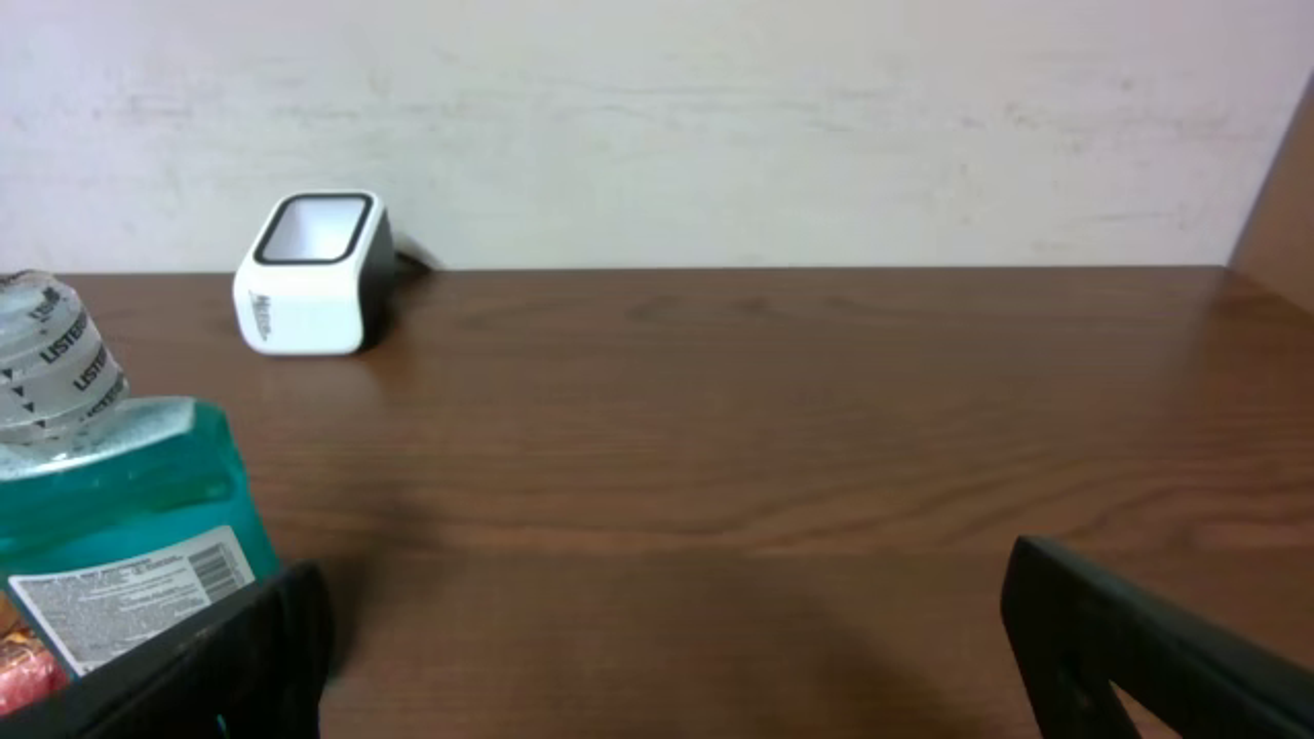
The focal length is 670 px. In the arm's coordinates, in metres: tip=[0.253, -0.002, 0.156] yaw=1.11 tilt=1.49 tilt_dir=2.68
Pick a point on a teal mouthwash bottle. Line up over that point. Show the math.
Teal mouthwash bottle: pixel (134, 540)
Spot straight below the gripper: below the picture
Offset right in the picture ≈ -0.148 m
Offset up in the picture ≈ 0.073 m
Picture right, in the arm's axes = (cos(yaw), sin(yaw)) = (cos(1.11), sin(1.11)) = (0.445, 0.896)
Picture up, in the arm's axes = (-sin(yaw), cos(yaw)) = (-0.896, 0.445)
Move = offset right · picture right + offset up · picture up = -0.148 · (0.445, 0.896) + 0.073 · (-0.896, 0.445) = (-0.131, -0.100) m
Target = tip + move = (0.253, -0.002) + (-0.131, -0.100) = (0.122, -0.102) m
Length of the move = √((-0.131)² + (-0.100)²) = 0.165 m
Already lined up (within 0.02 m)? 0.165 ≥ 0.02, so no
